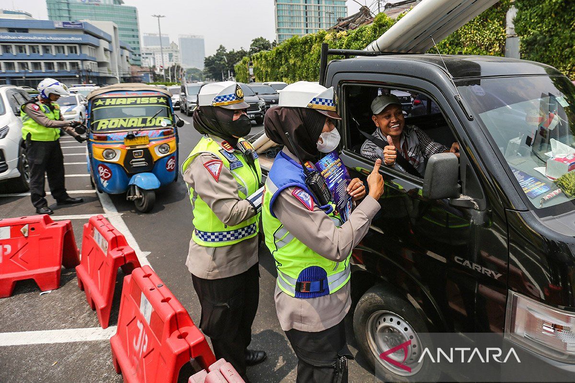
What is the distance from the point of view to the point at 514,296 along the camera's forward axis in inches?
67.6

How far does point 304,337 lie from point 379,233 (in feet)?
3.03

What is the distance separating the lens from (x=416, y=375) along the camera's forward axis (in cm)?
231

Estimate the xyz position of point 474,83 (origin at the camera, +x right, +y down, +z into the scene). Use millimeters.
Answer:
(1051, -611, 2117)

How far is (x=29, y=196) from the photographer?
24.0 feet

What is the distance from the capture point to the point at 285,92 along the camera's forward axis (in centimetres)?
172

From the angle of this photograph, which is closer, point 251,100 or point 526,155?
point 526,155

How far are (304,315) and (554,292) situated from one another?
3.51ft

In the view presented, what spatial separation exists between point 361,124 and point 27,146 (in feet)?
18.3

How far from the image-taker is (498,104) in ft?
6.88

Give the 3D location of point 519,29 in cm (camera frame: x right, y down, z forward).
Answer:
(569, -396, 922)

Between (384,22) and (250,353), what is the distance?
41.0 feet

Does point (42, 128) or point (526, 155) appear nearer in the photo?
point (526, 155)

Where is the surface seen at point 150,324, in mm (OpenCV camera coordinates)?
(-835, 809, 2287)

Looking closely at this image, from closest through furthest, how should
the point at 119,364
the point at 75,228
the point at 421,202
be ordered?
1. the point at 421,202
2. the point at 119,364
3. the point at 75,228

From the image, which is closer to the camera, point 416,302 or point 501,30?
point 416,302

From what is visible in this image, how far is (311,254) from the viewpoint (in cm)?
174

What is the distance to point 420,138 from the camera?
9.24 feet

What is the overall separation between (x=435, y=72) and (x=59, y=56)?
95.1 meters

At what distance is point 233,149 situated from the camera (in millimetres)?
2361

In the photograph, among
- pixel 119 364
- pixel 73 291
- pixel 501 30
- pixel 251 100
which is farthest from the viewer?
pixel 251 100

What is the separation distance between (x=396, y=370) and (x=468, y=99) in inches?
68.2

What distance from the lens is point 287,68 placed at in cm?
2441
